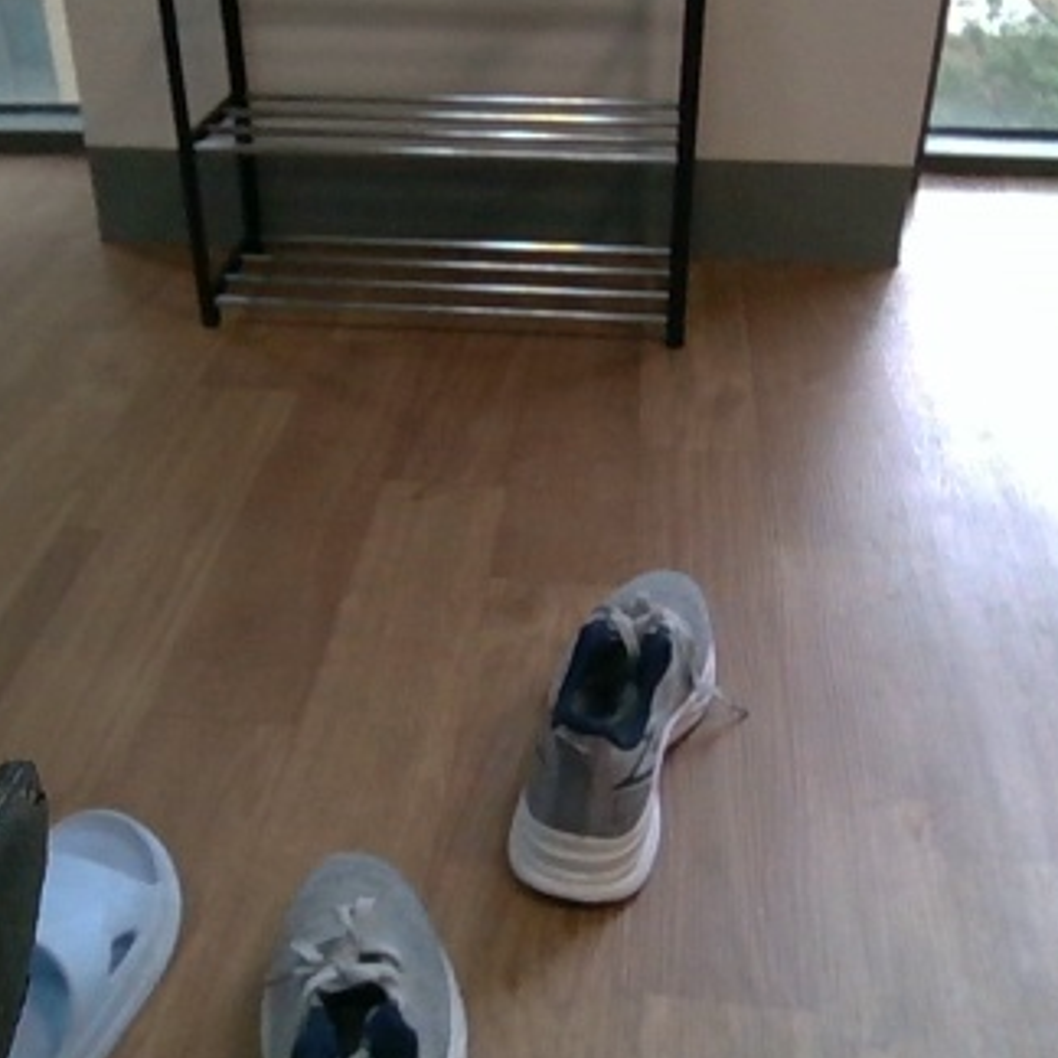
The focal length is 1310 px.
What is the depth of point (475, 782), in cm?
81.9
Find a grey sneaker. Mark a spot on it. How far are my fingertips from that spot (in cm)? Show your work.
Where the fingertips would meet: at (582, 810), depth: about 10.0 cm
Grey sneaker: at (635, 690), depth: about 72.2 cm
Ahead = object depth - fingertip depth = 72.2 - 10.0 = 62.2 cm
Right of the fingertips: about 7.8 cm
Down from the fingertips: about 7.3 cm
Straight-line distance = sqrt(ahead^2 + right^2 + down^2) = sqrt(62.2^2 + 7.8^2 + 7.3^2) = 63.1 cm
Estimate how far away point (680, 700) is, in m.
0.79
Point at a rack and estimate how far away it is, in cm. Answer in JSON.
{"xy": [556, 275], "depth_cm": 148.7}
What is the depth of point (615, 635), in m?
0.73
